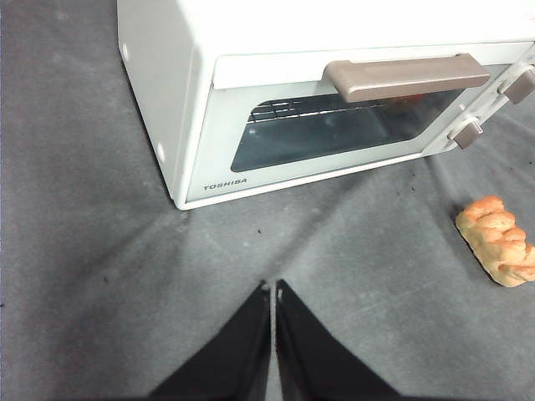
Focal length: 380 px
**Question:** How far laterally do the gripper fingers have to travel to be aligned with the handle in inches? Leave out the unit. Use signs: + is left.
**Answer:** -2.6

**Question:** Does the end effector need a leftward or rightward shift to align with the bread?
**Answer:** right

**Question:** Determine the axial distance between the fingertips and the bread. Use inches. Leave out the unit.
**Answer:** 11.1

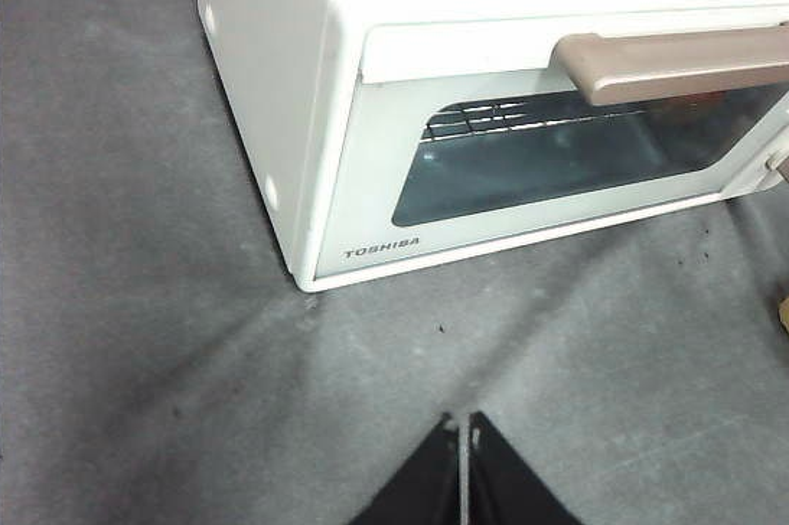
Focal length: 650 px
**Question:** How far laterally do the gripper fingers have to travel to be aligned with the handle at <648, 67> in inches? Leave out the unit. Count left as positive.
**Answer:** -2.6

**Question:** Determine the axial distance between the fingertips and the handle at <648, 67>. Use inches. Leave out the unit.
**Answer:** 5.4

